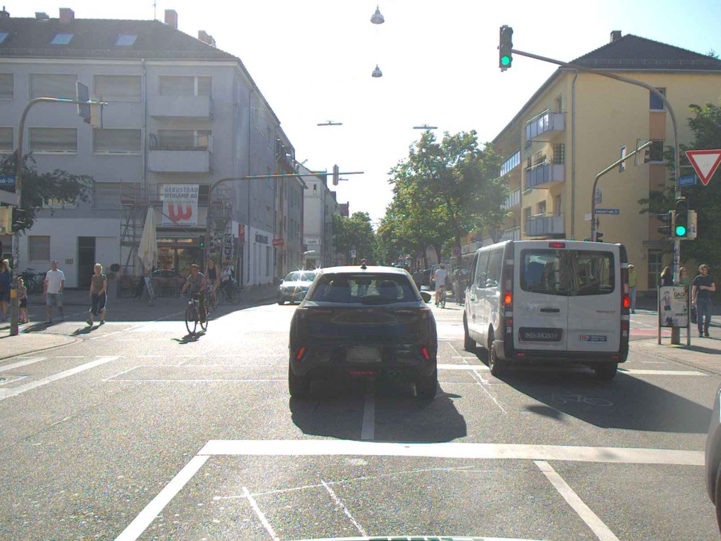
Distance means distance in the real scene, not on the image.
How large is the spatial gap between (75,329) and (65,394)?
1103cm

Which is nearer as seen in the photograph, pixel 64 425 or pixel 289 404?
pixel 64 425

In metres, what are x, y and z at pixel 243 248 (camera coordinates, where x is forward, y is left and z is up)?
(44.77, 7.15, 1.27)

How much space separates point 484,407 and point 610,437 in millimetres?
1740

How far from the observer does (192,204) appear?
1493 inches

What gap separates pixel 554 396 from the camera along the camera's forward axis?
8.93 m

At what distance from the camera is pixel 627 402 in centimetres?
876

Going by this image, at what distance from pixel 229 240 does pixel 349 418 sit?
33.5m

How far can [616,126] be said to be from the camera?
40009 mm

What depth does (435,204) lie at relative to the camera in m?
51.2

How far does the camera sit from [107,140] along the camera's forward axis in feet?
133

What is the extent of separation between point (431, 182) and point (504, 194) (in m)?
6.23

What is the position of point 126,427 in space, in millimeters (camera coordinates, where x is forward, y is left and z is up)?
(7150, 2266, -1449)

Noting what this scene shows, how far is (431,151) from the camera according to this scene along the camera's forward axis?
1922 inches

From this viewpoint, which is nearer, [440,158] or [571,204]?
[571,204]

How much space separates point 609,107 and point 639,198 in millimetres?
5114

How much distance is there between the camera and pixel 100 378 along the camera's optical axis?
34.0ft

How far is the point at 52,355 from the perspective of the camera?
1352cm

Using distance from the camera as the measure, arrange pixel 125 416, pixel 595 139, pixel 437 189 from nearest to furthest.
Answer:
1. pixel 125 416
2. pixel 595 139
3. pixel 437 189

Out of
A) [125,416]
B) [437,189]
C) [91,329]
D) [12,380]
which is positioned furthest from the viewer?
[437,189]

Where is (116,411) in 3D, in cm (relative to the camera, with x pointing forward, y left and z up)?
(804, 266, -146)

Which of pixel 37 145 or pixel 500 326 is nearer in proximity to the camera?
pixel 500 326

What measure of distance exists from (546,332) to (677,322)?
7.36m
